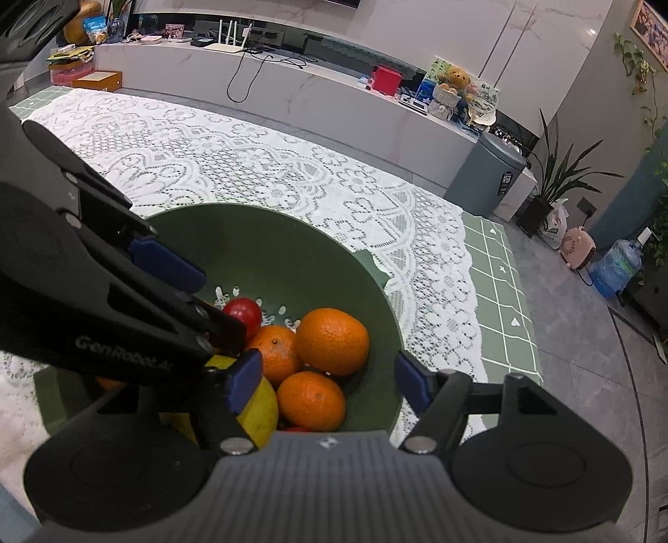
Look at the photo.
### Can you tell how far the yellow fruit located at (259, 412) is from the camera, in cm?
15.4 centimeters.

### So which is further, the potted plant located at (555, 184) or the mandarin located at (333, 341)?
The potted plant.

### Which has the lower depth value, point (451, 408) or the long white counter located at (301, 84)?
Point (451, 408).

